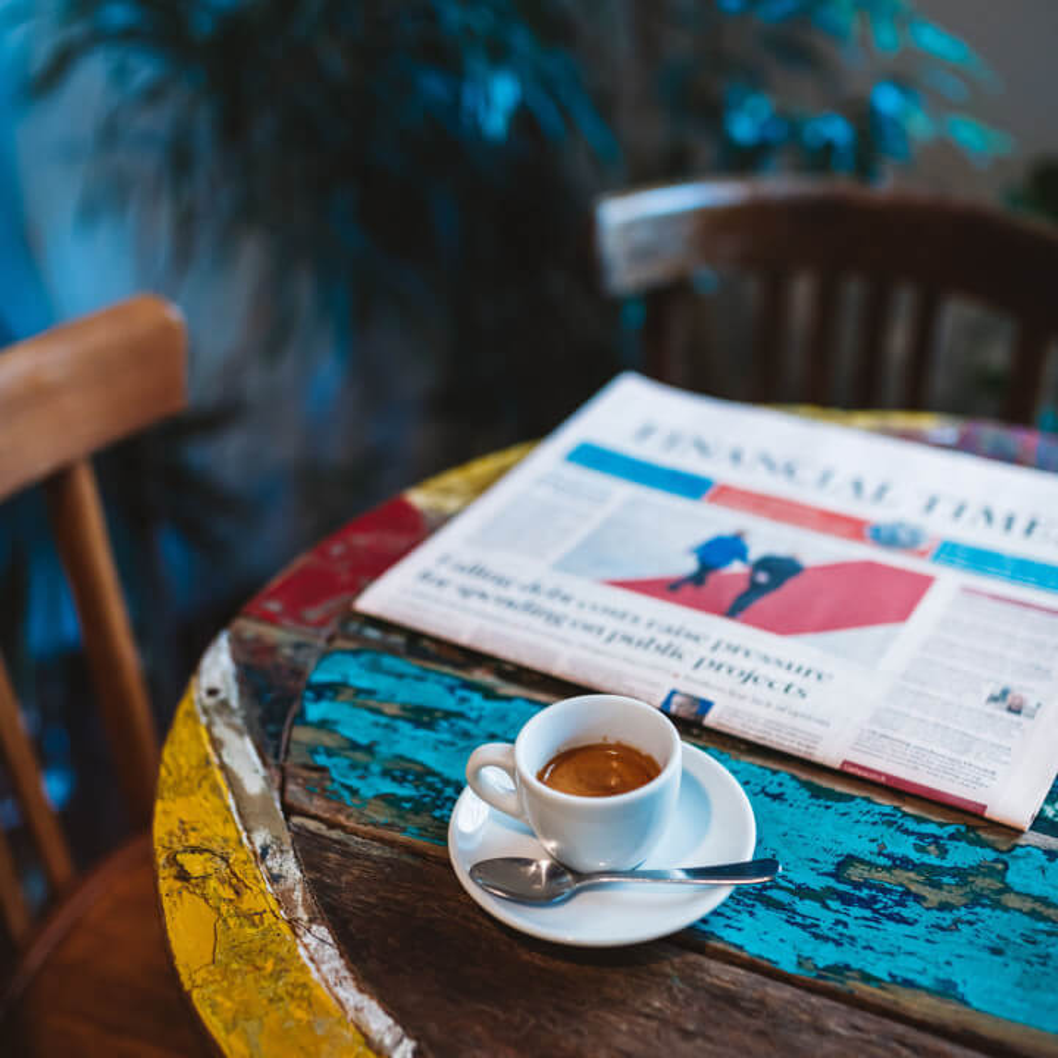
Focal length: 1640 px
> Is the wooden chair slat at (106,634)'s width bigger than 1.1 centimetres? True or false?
true
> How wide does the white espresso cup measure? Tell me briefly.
Probably around 6.6 centimetres.
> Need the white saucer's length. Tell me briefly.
around 11.3 centimetres
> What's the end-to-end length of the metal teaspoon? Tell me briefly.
11.6 centimetres, roughly.
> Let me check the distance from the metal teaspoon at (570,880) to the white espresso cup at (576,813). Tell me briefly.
Somewhere around 3.5 centimetres.
